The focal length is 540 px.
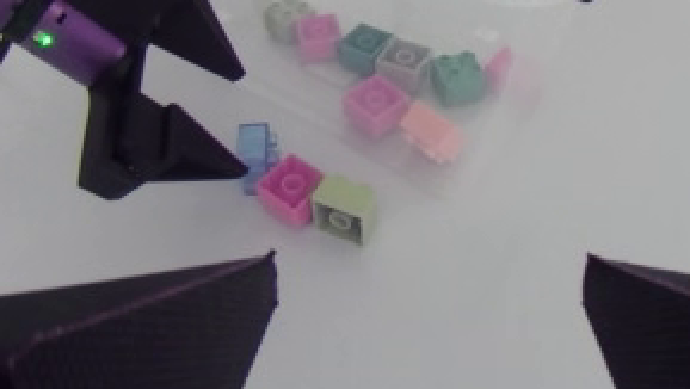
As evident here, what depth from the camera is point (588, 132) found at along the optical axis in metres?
0.355

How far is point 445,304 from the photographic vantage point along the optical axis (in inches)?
11.32

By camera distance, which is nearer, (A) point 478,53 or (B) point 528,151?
(A) point 478,53

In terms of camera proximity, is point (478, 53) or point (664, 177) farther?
point (664, 177)

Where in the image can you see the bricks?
(376, 87)

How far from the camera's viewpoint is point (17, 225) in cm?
32.7

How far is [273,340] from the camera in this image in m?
0.279

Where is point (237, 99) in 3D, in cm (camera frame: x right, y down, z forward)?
(-8.0, -6.8, 39.0)

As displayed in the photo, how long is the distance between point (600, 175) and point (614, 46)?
0.506ft

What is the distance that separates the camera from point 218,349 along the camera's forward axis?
86 mm

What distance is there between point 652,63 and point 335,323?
34.1 centimetres

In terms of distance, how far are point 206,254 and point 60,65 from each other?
0.447 ft

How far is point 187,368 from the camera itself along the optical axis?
76 millimetres

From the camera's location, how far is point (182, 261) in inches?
12.22

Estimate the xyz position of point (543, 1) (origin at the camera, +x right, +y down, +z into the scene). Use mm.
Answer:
(71, -70, 179)

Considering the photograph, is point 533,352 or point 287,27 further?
point 287,27

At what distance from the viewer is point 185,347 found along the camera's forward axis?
0.247 ft

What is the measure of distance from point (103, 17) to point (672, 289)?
0.234 m
